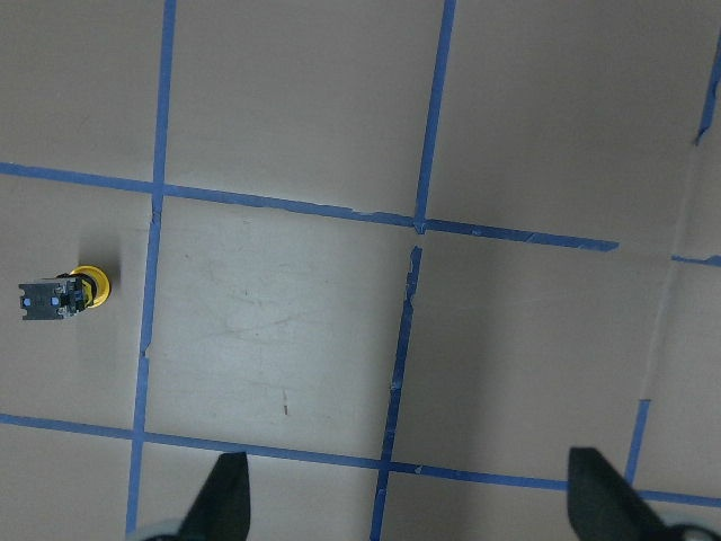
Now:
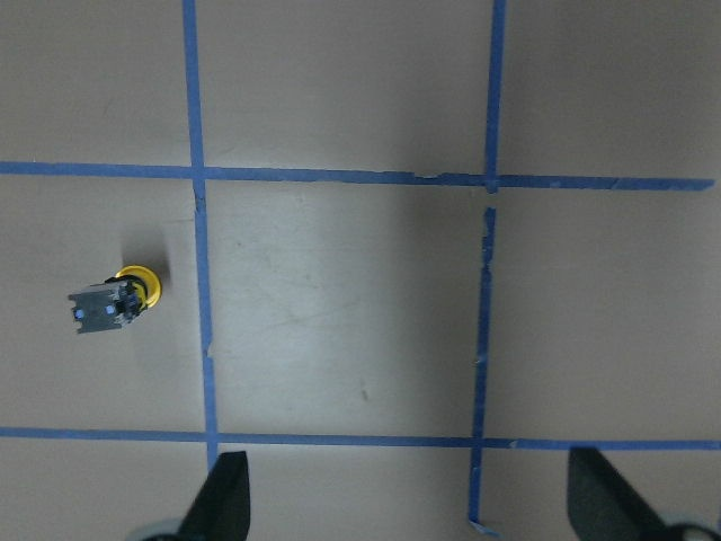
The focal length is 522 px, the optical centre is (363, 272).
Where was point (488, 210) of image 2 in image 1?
[415, 248]
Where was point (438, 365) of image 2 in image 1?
[358, 388]
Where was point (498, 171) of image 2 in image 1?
[427, 216]
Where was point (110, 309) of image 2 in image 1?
[55, 300]
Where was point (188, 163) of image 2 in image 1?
[150, 179]
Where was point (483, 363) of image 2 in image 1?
[398, 389]
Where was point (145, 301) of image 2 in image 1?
[93, 299]
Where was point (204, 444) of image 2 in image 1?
[129, 442]
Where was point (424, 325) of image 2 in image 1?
[348, 348]
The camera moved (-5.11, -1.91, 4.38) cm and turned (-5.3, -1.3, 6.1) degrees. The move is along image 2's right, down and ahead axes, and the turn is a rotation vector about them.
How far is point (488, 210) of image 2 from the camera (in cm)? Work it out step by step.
Same point in image 1: (415, 248)
Lens distortion: small
Corrected for the turn = (415, 248) rotated by (5.3, 1.3, -6.1) degrees = (422, 193)
Parallax in x = 422 − 488 = -66 px
Pixels from centre = 422 − 363 = 59 px
Depth = (focal length × move right − pixels from centre × move ahead) / parallax = (522 × (-5.11) − 59 × 4.38) / (-66) = (-2667.42 − 258.42) / (-66) = -2925.84 / (-66) = 44.3 cm
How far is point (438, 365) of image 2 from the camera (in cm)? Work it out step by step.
Same point in image 1: (358, 388)
Lens distortion: small
Corrected for the turn = (358, 388) rotated by (5.3, 1.3, -6.1) degrees = (379, 338)
Parallax in x = 379 − 438 = -59 px
Pixels from centre = 379 − 363 = 16 px
Depth = (focal length × move right − pixels from centre × move ahead) / parallax = (522 × (-5.11) − 16 × 4.38) / (-59) = (-2667.42 − 70.08) / (-59) = -2737.5 / (-59) = 46.4 cm
